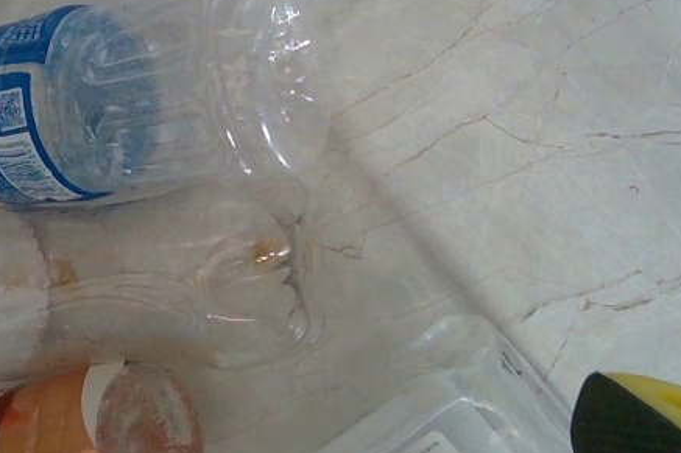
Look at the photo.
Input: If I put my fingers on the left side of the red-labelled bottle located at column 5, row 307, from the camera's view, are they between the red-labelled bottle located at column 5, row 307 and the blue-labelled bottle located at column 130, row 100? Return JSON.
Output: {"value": "no"}
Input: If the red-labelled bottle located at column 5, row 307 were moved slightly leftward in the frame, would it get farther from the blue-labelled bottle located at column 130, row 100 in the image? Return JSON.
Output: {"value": "yes"}
